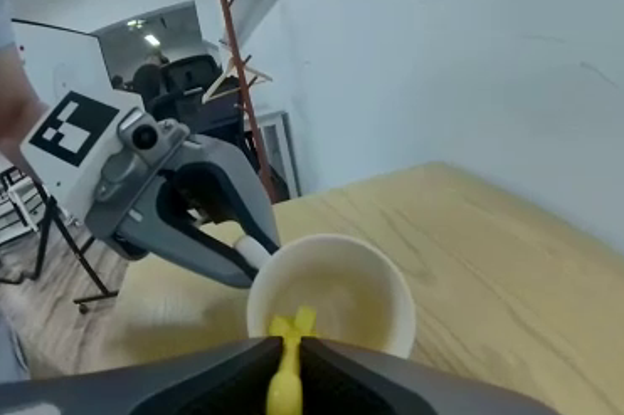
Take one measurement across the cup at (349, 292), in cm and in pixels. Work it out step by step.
Real size ≈ 7.9 cm
Opposite edges: (256, 280), (413, 301)
Size in the image = sqrt((413 - 256)^2 + (301 - 280)^2) = 158 px
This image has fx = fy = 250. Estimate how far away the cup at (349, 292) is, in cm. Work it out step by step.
Depth = focal length * real size / size in the image = 250 * 7.9 / 158 = 12.5 cm
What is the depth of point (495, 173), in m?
0.376
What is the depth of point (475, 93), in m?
0.358
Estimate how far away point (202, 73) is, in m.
1.129
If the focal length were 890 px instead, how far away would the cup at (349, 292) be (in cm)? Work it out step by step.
Depth = focal length * real size / size in the image = 890 * 7.9 / 158 = 44.5 cm
